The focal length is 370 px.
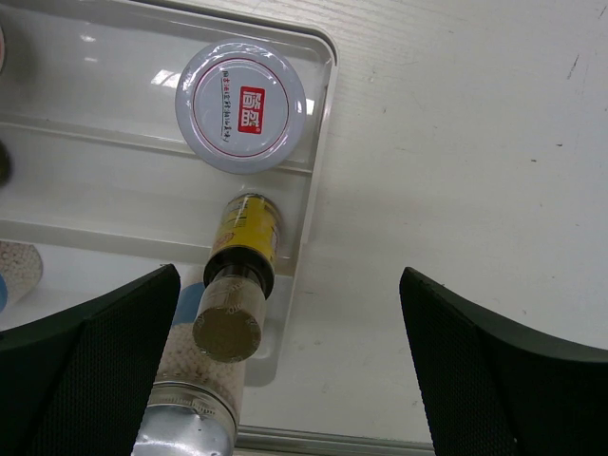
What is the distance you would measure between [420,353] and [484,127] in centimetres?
22.1

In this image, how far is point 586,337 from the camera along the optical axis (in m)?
0.350

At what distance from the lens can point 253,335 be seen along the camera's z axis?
0.498 feet

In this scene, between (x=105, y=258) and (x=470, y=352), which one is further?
(x=105, y=258)

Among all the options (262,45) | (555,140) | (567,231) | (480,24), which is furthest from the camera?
(567,231)

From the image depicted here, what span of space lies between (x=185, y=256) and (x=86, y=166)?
9.7 cm

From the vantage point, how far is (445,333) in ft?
0.335

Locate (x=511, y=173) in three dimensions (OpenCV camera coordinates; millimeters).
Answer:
(165, -48, 293)

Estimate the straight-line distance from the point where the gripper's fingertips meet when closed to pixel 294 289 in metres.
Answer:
0.169

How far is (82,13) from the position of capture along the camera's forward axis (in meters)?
0.235

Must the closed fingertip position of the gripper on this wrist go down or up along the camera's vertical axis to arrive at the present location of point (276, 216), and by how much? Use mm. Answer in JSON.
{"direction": "up", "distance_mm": 30}

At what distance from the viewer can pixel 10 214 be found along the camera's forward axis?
0.278m

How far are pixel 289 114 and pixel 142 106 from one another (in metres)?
0.139

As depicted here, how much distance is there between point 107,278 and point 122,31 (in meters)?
0.185

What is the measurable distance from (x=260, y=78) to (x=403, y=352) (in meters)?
0.278

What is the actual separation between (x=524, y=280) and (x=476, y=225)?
74 mm

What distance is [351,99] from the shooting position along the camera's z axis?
269 mm

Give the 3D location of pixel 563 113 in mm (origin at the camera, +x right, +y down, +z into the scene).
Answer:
(197, -91, 279)

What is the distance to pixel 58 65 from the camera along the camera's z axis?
245 mm

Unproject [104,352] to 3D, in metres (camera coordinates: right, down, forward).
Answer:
(-0.051, 0.031, 0.095)

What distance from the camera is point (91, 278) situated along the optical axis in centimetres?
30.1

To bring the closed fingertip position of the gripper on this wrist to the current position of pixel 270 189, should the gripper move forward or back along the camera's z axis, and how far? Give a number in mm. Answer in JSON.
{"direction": "forward", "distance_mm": 135}

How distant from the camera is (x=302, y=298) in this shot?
32.2 cm

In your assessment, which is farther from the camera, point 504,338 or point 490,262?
point 490,262

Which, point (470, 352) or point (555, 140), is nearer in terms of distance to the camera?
point (470, 352)

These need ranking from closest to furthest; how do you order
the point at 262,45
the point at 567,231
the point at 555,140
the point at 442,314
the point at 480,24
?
the point at 442,314, the point at 262,45, the point at 480,24, the point at 555,140, the point at 567,231

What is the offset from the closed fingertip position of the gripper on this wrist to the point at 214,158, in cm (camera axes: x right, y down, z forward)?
(-3.7, -5.3, 3.1)
